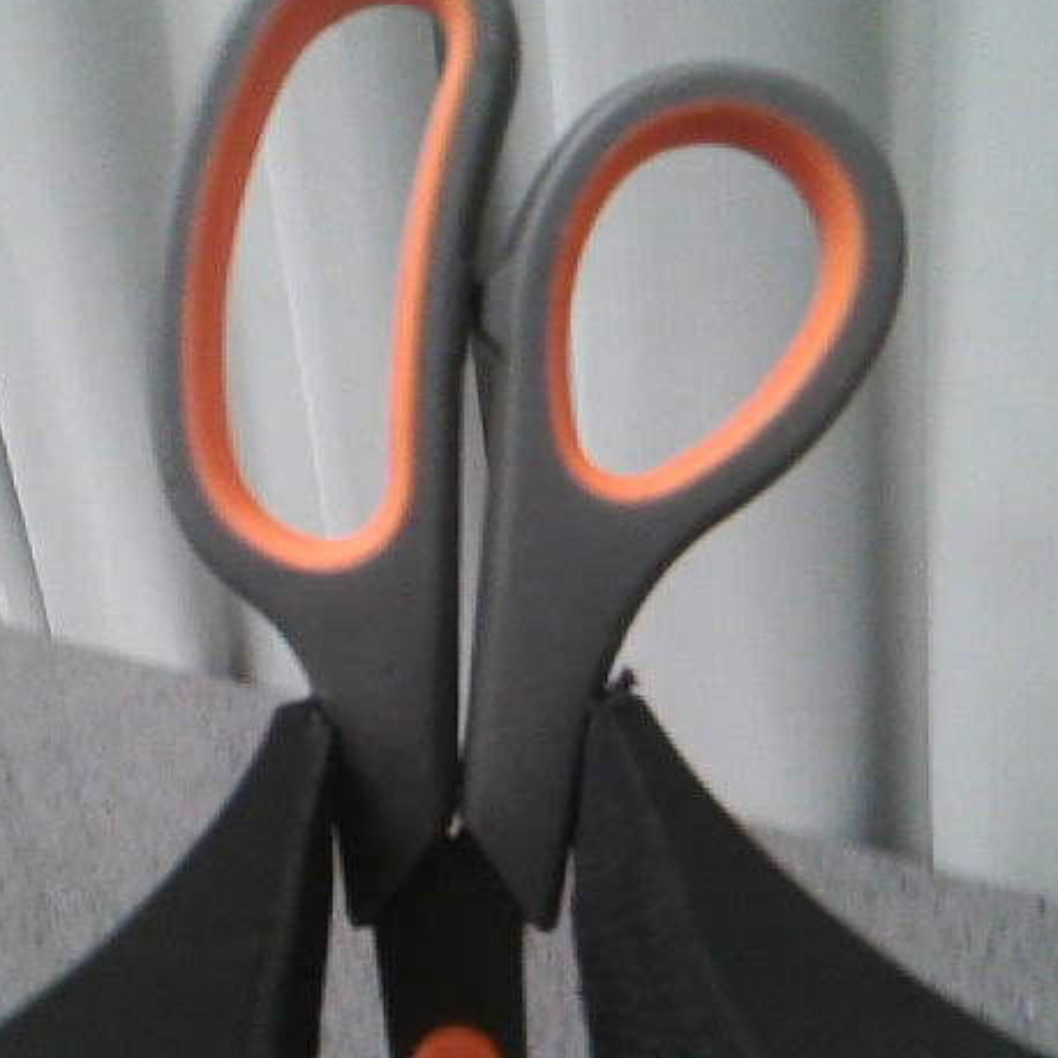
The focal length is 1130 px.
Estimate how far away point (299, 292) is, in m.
0.43
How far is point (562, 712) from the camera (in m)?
0.12
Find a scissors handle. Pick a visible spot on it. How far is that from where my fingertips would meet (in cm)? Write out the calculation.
Where the fingertips would meet: at (468, 787), depth ~ 11.7 cm
Scissors handle: at (363, 601), depth ~ 12.3 cm
Ahead = object depth - fingertip depth = 12.3 - 11.7 = 0.6 cm
Right of the fingertips ~ -1.1 cm
Down from the fingertips ~ -1.9 cm
Distance = sqrt(ahead**2 + right**2 + down**2) = sqrt(0.6**2 + (-1.1)**2 + (-1.9)**2) = 2.3 cm
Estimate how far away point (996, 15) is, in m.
0.30
